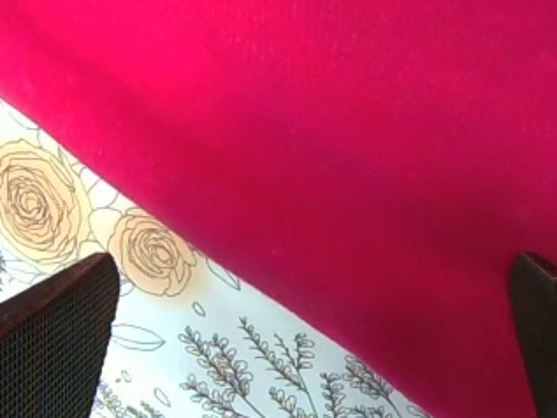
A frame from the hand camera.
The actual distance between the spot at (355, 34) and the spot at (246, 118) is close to 34 millimetres.
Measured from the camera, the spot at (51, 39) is 181 millimetres away.
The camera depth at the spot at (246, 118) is 164 millimetres.
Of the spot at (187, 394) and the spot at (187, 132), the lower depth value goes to the spot at (187, 132).
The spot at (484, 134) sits 141 millimetres from the camera.
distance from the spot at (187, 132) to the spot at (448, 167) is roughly 65 millimetres
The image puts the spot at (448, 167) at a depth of 147 millimetres.
